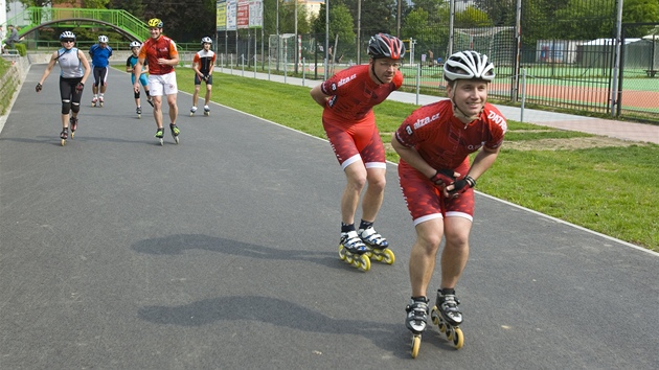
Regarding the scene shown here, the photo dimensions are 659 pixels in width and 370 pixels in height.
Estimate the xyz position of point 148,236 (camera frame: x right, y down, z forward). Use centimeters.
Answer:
(-182, 52, 781)

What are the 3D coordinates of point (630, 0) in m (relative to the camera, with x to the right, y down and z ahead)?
(23.61, -14.50, 61.16)

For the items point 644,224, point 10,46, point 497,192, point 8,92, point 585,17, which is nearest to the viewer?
point 644,224

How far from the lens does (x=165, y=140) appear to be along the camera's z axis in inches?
616

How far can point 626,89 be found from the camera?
31.2m

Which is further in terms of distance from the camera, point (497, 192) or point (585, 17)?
point (585, 17)

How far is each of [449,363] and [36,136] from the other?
43.8 ft

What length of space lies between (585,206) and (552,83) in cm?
1531

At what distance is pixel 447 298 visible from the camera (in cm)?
511

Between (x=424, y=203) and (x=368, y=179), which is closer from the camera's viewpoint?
(x=424, y=203)

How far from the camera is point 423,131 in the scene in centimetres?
507

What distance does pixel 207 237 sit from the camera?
781cm

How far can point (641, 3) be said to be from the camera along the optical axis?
63.8m

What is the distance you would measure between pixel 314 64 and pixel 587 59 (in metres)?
26.5

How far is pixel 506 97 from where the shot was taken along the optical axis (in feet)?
88.3

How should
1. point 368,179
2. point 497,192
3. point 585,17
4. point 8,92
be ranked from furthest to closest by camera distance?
1. point 8,92
2. point 585,17
3. point 497,192
4. point 368,179

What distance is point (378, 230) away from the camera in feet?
27.0

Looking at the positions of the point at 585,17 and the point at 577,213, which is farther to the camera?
the point at 585,17

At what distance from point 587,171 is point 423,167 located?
805cm

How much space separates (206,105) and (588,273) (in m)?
15.9

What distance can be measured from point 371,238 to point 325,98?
137 centimetres

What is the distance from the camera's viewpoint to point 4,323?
535 centimetres

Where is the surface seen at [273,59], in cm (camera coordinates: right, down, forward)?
(-398, -896, 5538)
